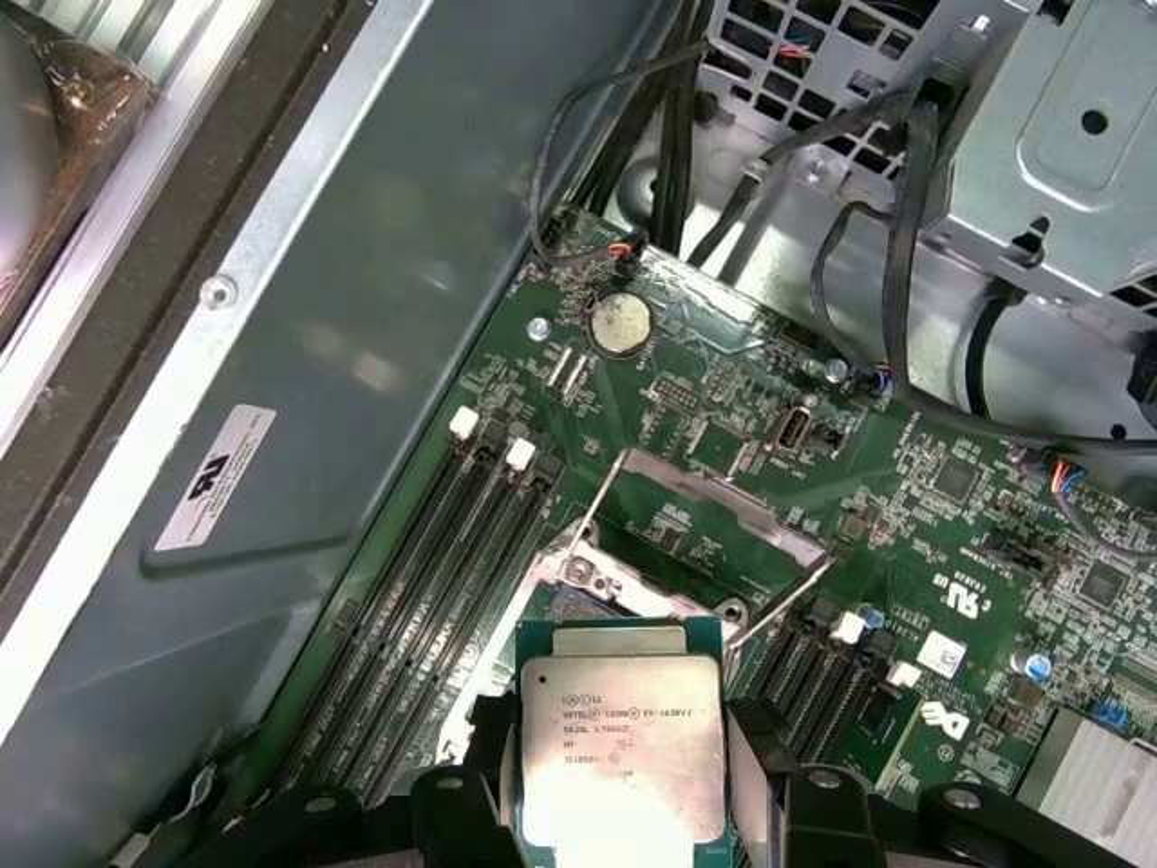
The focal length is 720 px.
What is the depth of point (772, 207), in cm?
25.9
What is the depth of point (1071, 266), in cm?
15.9
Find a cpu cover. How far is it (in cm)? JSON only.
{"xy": [724, 496], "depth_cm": 23.7}
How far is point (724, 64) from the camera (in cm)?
23.9
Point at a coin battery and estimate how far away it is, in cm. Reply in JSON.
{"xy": [624, 324], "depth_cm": 23.8}
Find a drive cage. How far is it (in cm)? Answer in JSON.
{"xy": [1049, 127], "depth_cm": 16.1}
